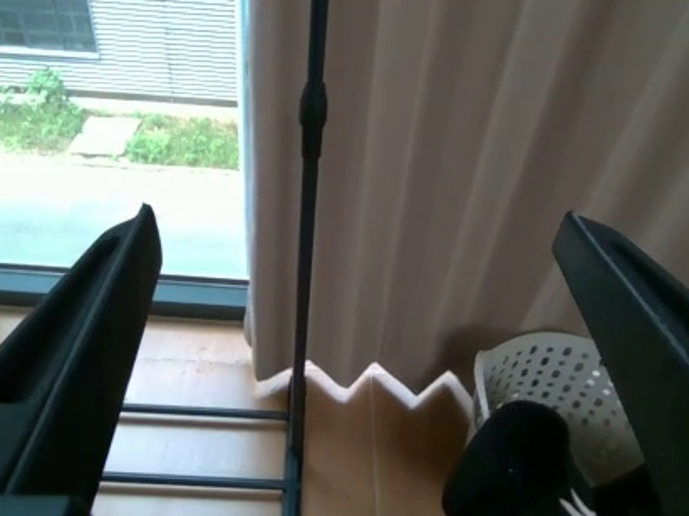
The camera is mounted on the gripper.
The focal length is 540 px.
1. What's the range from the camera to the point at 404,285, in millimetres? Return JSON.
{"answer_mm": 1079}
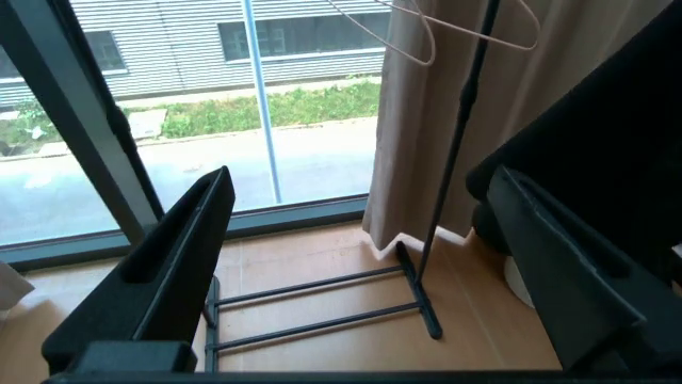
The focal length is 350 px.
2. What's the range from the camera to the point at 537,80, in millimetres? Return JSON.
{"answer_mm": 852}
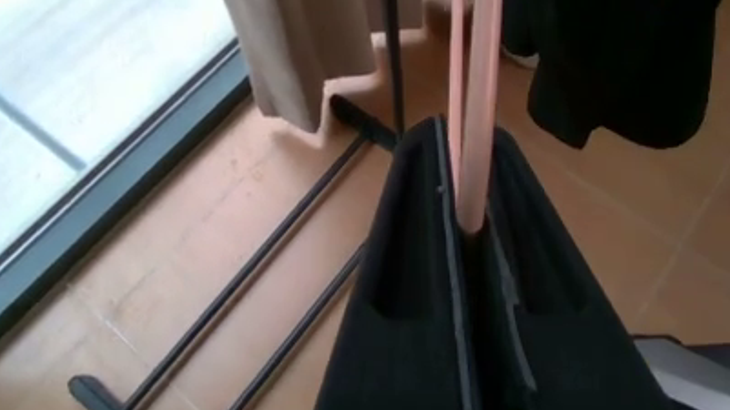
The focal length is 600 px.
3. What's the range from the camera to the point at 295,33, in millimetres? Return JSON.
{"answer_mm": 1081}
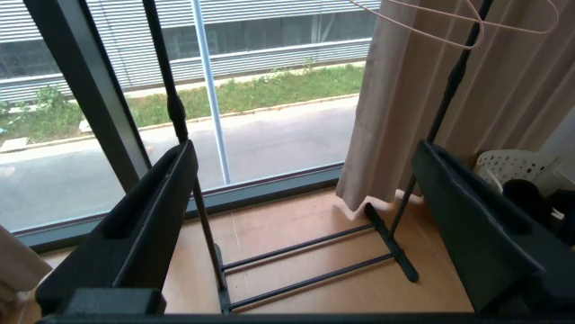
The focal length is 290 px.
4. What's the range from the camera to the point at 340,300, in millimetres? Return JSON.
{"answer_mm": 1122}
